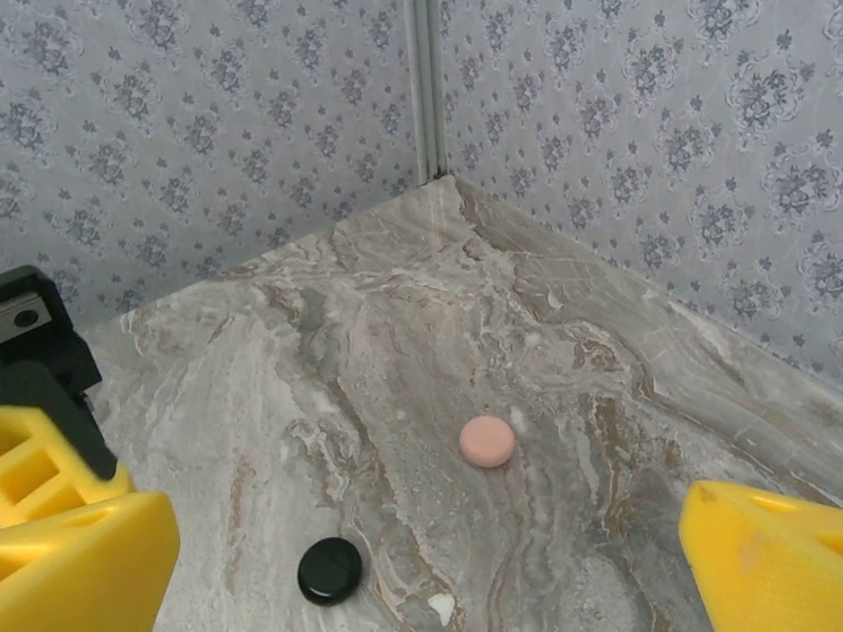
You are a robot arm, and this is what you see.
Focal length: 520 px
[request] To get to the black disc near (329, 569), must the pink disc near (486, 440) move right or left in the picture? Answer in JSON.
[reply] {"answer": "left"}
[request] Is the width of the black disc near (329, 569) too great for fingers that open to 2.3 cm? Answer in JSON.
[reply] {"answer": true}
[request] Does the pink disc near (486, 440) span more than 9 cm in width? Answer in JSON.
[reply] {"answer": false}
